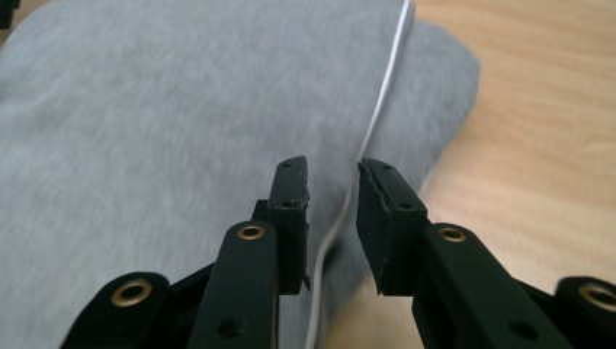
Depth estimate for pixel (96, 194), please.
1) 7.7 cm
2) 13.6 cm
2)
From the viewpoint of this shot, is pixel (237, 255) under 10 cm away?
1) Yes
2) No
1)
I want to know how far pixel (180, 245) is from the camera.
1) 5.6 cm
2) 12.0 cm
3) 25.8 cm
2)
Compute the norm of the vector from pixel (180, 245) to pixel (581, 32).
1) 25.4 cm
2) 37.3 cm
1)
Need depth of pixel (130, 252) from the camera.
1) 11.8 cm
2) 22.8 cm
1)
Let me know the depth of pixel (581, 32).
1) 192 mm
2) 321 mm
1)
